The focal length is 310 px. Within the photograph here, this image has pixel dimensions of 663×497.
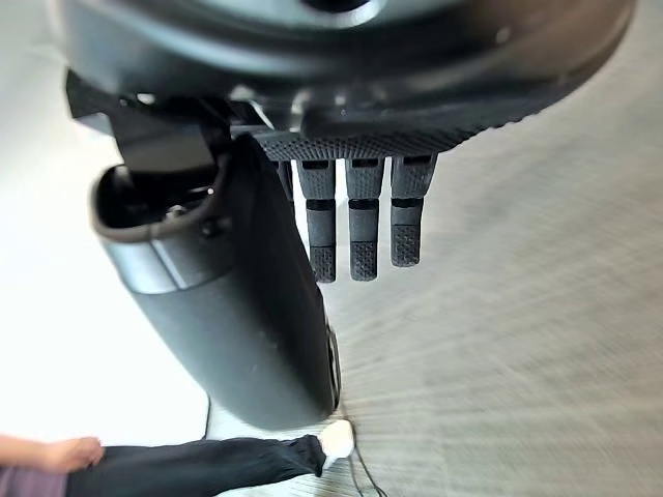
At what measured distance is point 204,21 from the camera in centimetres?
4.7

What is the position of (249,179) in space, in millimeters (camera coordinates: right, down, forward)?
(-17, -14, 61)

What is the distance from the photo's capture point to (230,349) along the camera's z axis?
65 millimetres

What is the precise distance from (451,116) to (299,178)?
8.1 centimetres

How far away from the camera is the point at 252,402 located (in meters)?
0.077

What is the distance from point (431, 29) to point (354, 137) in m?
0.032

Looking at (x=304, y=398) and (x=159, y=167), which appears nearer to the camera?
(x=159, y=167)

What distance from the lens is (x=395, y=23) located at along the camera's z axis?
52 mm

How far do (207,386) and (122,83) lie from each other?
0.062 meters

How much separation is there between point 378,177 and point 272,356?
9.7cm

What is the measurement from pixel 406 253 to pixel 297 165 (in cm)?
7.6

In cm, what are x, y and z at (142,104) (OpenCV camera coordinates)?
(-3.2, -2.4, 5.1)

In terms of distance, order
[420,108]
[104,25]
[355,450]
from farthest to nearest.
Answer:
[355,450] > [420,108] > [104,25]

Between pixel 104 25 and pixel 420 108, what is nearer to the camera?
pixel 104 25

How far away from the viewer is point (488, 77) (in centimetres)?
6.1

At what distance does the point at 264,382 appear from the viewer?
0.074m

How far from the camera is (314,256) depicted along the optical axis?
16.8 cm

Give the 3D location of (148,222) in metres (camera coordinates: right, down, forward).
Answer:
(-0.033, -0.005, 0.054)

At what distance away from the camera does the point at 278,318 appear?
68 mm

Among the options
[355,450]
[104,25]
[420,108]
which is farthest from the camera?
[355,450]

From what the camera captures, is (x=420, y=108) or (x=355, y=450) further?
(x=355, y=450)

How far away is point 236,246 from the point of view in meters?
0.056

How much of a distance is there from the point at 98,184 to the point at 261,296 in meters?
0.034
